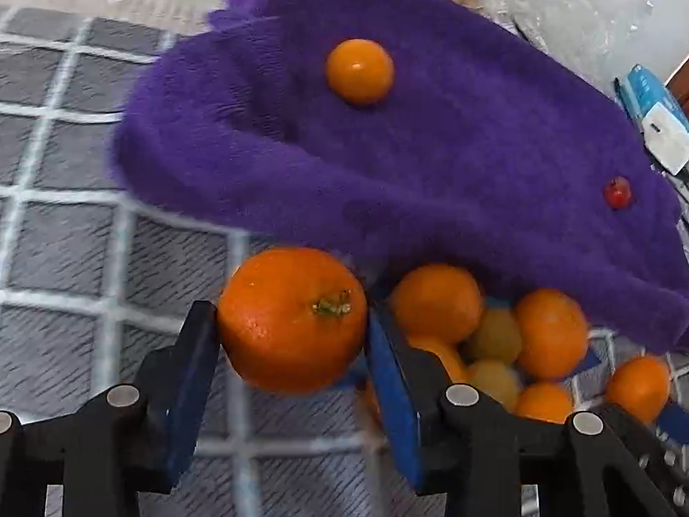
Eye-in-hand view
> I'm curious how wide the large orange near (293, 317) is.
Close to 0.038 m.
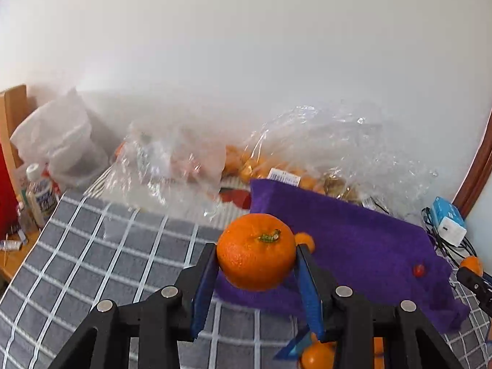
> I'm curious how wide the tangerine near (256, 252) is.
Close to 0.039 m.
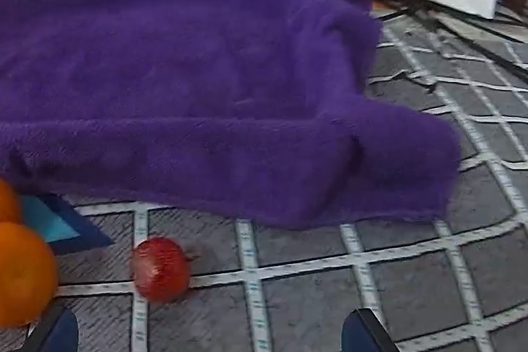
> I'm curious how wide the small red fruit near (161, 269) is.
Close to 0.022 m.
